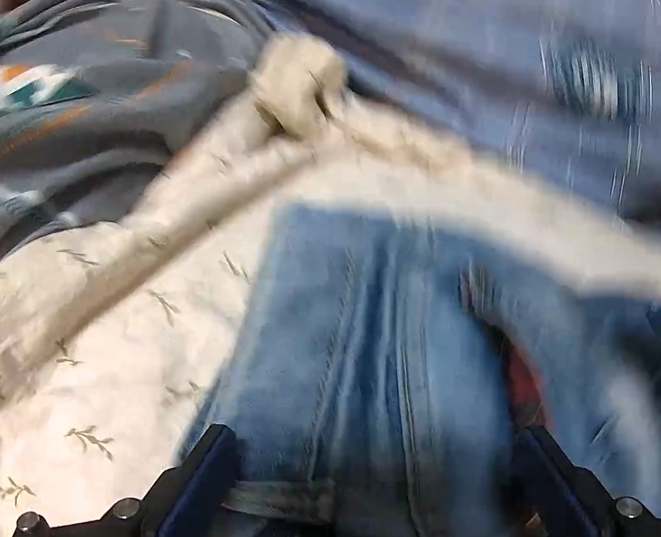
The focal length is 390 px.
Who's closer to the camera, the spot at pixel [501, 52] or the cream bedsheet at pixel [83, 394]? the cream bedsheet
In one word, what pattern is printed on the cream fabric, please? Sprigs
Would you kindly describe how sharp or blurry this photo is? The photo is noticeably blurred in places, especially towards the right side.
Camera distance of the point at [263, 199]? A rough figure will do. approximately 28 centimetres
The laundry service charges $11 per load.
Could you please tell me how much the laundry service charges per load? $11 per load
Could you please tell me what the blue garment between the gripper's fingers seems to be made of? It seems to be made of denim.
